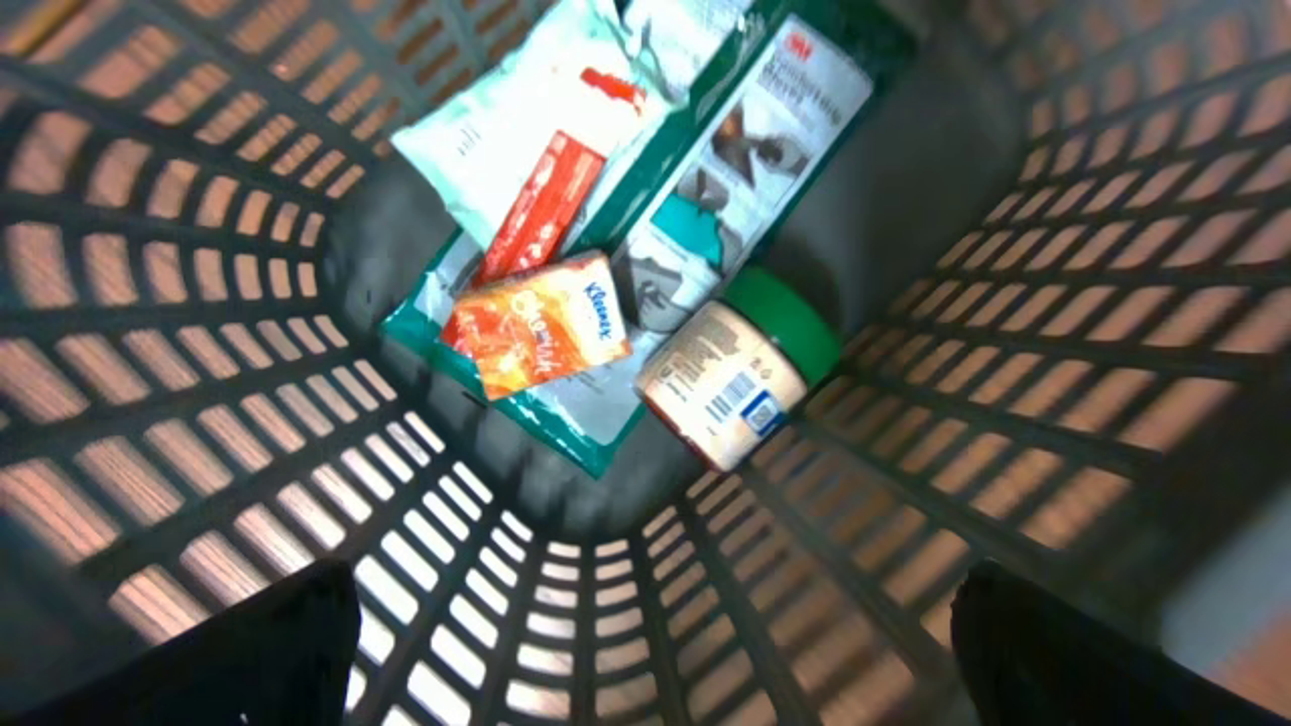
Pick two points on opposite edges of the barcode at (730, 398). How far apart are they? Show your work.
Physical size ≈ 2.4 cm
Opposite edges: (713, 416), (750, 379)
Size in the image = √((750 − 713)² + (416 − 379)²) = 52 px
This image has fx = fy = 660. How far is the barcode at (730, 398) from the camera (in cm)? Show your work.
Depth = focal length × physical size / size in the image = 660 × 2.4 / 52 = 30.5 cm
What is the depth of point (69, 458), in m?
0.16
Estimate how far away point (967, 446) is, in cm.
21.9
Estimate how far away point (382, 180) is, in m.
0.33
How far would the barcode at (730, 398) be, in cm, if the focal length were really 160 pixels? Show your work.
Depth = focal length × physical size / size in the image = 160 × 2.4 / 52 = 7.4 cm
